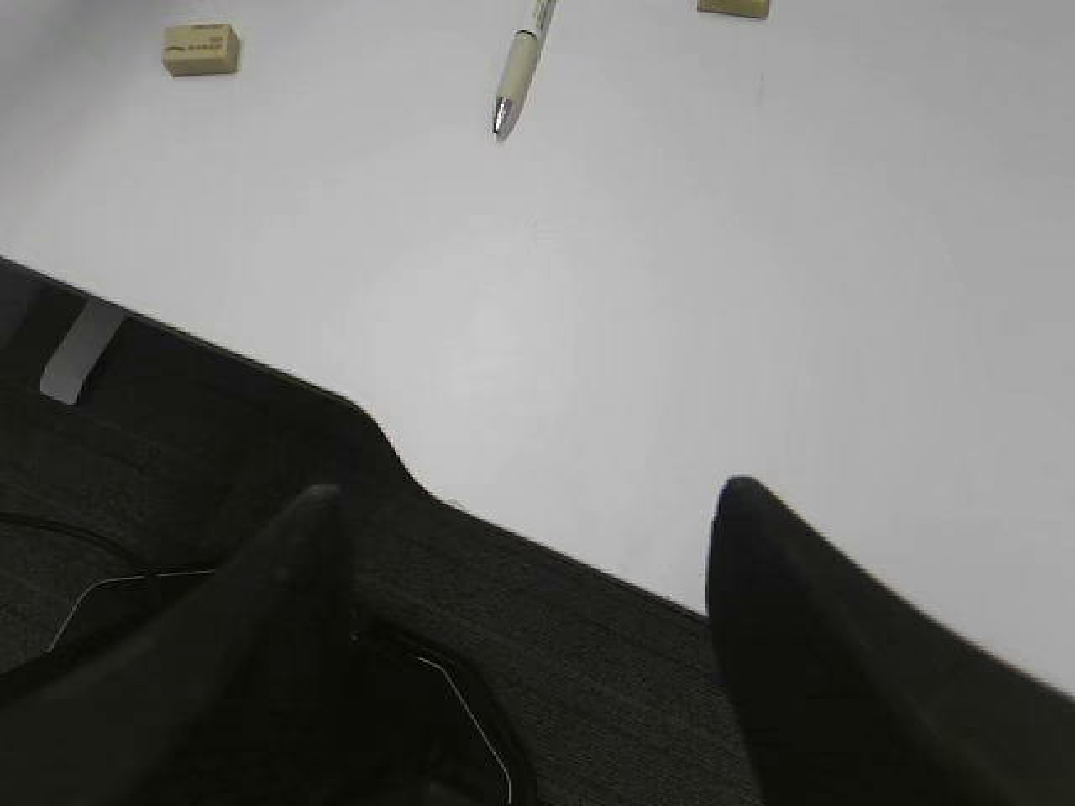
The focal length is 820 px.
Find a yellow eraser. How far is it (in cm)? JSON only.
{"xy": [195, 49], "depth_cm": 39.8}
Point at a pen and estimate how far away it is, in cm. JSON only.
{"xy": [524, 54], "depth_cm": 38.9}
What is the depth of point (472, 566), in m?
0.981
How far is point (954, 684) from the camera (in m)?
0.071
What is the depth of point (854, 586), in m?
0.089
